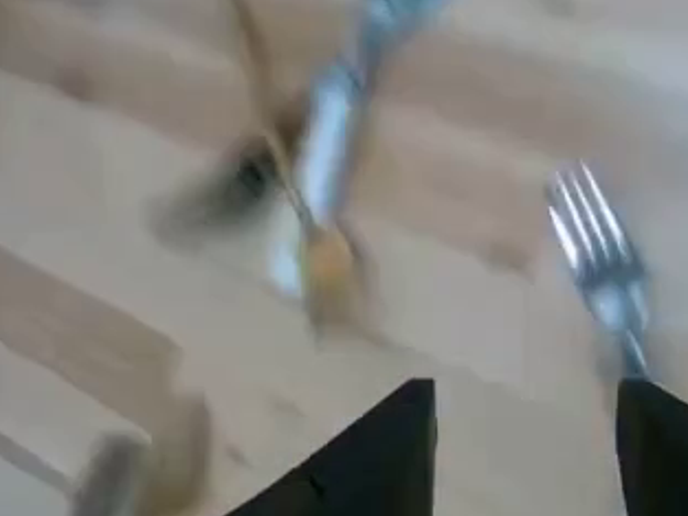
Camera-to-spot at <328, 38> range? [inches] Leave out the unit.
12.5

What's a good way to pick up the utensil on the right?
Grip it by the handle, away from the prongs.

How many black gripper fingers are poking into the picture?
Two black gripper fingers are visible.

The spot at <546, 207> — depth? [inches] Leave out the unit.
10.3

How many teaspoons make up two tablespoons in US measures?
Two US tablespoons equal six teaspoons.

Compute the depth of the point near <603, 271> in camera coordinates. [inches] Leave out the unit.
9.7

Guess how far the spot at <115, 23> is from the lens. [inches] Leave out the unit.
15.2

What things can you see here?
A metal fork, a thin gold-coloured utensil, a long pale-blue or silvery item and some blurry dark and brownish objects lie on a wooden surface, with black gripper fingers at the bottom.

